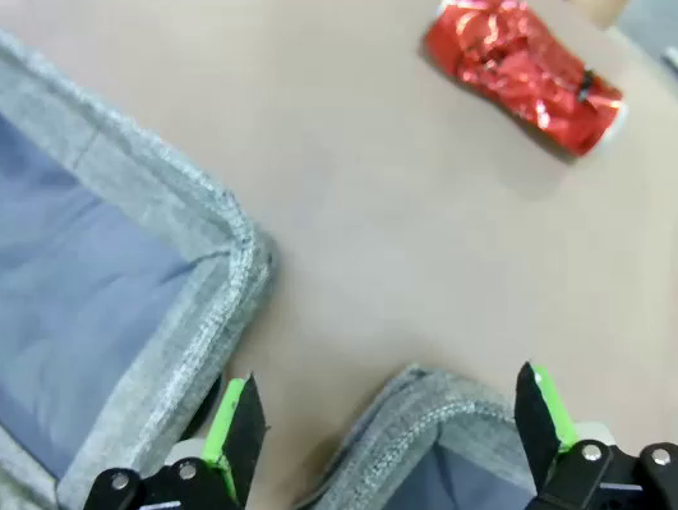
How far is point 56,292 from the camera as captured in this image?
0.765 feet

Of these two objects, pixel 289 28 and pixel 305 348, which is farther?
pixel 289 28

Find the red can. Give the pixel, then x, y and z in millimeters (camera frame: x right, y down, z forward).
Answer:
(524,65), at (102, -106, 232)

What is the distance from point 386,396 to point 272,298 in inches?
3.09

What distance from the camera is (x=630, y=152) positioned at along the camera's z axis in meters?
0.274

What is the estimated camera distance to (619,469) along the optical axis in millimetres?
85

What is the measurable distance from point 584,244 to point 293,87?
0.200 meters

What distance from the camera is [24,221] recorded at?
0.778 feet

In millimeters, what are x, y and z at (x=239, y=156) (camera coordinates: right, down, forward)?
(-56, -55, 256)

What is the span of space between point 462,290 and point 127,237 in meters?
0.187

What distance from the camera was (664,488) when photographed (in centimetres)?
7.0

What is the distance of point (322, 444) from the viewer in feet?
0.775

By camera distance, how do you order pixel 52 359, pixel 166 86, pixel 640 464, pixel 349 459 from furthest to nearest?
pixel 166 86 > pixel 52 359 > pixel 349 459 > pixel 640 464

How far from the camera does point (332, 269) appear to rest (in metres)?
0.250

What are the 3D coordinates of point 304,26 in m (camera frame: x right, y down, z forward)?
(-0.023, -0.143, 0.270)

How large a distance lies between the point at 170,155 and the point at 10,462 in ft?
0.693

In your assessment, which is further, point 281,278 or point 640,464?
point 281,278

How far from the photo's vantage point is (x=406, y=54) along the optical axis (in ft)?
0.891
